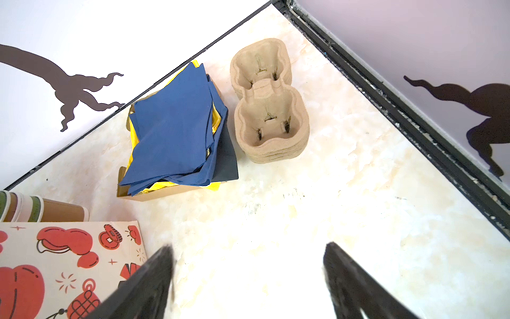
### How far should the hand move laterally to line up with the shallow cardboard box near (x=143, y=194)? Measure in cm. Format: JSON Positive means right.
{"right_cm": -19.1}

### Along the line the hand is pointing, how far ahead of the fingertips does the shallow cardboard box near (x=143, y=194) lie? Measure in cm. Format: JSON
{"value_cm": 20.5}

